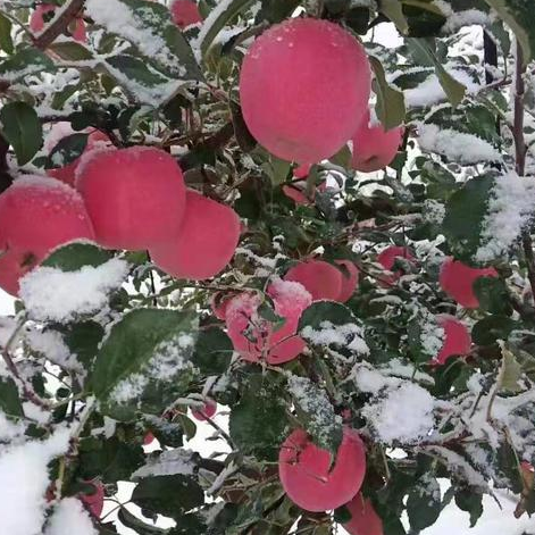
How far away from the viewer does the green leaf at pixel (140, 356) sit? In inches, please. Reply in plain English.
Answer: The green leaf at pixel (140, 356) sits 23.8 inches from the camera.
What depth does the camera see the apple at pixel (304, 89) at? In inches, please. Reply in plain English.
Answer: Seen from the camera, the apple at pixel (304, 89) lies at a depth of 25.0 inches.
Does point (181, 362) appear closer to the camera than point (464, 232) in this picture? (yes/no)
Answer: Yes.
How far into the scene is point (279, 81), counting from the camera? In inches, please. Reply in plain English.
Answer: The distance from the camera to point (279, 81) is 25.1 inches.
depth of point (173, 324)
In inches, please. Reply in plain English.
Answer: Point (173, 324) lies at roughly 24.0 inches from the camera.
